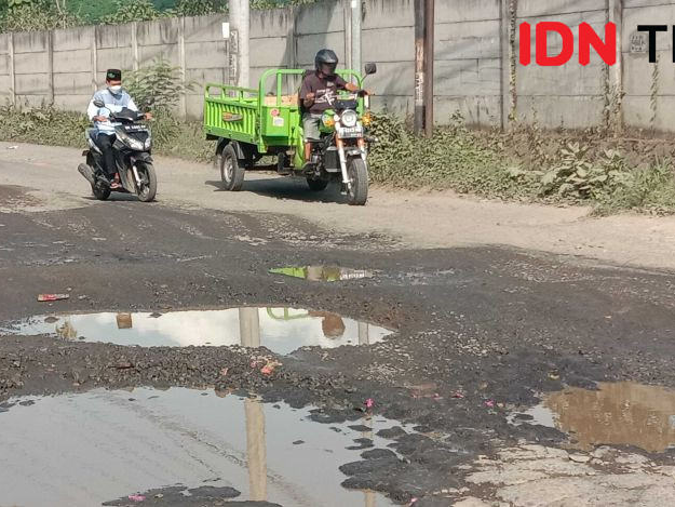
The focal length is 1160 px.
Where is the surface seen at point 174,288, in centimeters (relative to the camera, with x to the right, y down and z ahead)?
(-117, 25, 827)

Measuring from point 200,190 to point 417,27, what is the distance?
363 cm

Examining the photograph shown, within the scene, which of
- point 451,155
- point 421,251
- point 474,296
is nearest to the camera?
point 474,296

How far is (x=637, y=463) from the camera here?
4.74m

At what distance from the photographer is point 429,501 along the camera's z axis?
435 centimetres

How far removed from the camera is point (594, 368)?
616cm

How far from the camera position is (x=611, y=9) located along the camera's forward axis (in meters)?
13.8

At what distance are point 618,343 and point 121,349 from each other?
2.81m

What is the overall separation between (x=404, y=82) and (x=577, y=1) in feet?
11.9

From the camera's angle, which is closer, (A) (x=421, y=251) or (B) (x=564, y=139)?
(A) (x=421, y=251)

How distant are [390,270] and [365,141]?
15.3 feet

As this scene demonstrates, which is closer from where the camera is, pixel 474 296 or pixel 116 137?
pixel 474 296

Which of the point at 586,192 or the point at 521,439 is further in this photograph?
the point at 586,192

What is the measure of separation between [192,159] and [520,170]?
751cm

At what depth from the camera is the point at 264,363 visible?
6.25 meters

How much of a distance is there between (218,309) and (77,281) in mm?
1358

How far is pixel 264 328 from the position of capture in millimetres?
7236

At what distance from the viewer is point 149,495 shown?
178 inches

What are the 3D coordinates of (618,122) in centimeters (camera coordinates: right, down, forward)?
(329, -153, 1381)

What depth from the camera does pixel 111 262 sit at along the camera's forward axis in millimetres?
9317

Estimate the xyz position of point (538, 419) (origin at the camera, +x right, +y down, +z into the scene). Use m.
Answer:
(0.91, 0.76, 5.33)

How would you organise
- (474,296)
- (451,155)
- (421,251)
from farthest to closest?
(451,155) > (421,251) > (474,296)

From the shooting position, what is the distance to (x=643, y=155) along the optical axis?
13162 mm
